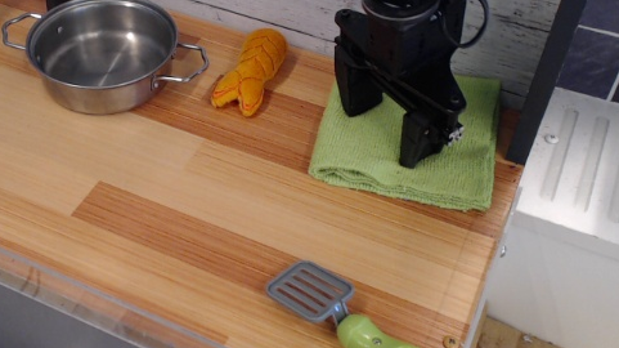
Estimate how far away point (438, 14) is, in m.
0.413
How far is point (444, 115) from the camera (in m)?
0.421
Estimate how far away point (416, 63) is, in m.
0.430
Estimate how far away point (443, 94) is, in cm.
41.6
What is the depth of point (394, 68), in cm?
42.7
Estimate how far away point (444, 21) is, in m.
0.420
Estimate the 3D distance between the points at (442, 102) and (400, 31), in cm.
4.3
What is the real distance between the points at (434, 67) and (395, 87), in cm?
2.7
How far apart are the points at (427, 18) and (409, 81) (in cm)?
3.6
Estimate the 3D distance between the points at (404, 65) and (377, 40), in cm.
2.0
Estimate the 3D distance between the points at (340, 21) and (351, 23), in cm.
0.7
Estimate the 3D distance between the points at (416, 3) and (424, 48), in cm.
3.7
